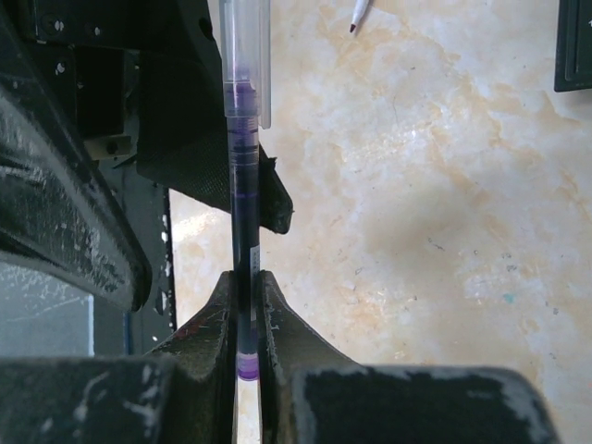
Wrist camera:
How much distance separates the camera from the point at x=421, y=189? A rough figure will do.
26 centimetres
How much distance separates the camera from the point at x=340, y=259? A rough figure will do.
28 centimetres
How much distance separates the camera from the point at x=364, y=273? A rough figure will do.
27 centimetres
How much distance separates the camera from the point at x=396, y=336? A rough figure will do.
25 centimetres
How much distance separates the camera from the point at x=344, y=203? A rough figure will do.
28 centimetres
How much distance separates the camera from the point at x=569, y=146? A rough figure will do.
22 centimetres
